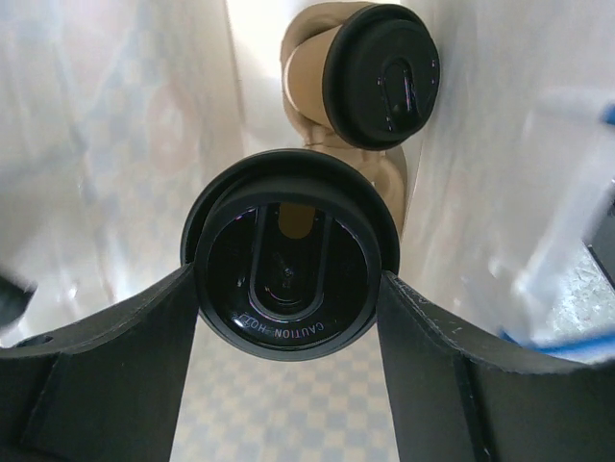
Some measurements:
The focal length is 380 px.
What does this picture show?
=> It shows a gripper's dark fingers around a black-lidded drink cup, with a second lidded cup in a brown carrier just beyond it.
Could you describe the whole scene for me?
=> Two paper-style cups with shiny black plastic lids are seen from above, and the nearer one sits between the dark fingers of a gripper. The farther cup is tilted in a brown holder that looks like molded cardboard. Pale, translucent material with a faint checkered pattern surrounds them, and something with blue edges is blurred on the right.
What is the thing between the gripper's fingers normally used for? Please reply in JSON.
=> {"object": "cup with a black lid", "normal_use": "holding a hot drink such as coffee"}
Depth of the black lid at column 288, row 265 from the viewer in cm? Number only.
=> 15.3
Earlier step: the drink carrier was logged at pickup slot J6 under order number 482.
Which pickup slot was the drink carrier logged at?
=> The drink carrier was logged at pickup slot J6.
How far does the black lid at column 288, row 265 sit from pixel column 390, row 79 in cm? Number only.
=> 14.9
